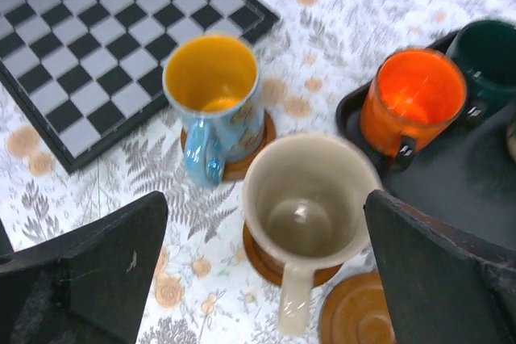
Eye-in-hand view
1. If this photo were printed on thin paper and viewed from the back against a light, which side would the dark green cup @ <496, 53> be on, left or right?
left
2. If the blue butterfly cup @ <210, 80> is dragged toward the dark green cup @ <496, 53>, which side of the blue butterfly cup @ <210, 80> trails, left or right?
left
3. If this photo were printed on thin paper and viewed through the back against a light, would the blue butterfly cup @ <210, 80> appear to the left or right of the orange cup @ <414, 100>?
right
